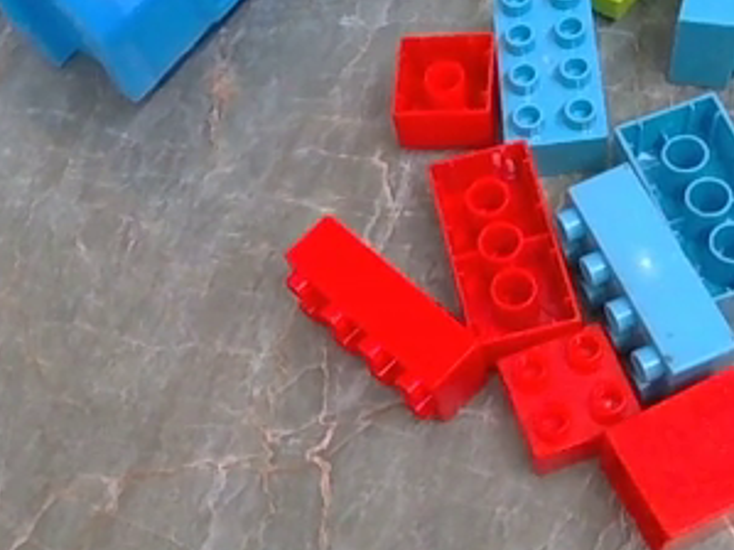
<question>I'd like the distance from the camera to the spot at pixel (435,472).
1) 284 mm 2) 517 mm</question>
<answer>1</answer>
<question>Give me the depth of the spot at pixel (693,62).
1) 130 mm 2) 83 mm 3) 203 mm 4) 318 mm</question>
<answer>4</answer>
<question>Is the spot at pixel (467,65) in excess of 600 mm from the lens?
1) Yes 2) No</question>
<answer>2</answer>
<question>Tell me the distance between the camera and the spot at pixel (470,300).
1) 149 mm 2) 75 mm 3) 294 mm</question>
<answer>3</answer>
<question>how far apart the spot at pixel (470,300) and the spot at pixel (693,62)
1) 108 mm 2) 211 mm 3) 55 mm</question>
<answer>1</answer>
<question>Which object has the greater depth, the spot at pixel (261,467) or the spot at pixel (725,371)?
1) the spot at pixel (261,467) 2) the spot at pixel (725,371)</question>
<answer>1</answer>
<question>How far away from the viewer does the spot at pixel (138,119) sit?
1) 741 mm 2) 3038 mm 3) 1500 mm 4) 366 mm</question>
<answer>4</answer>
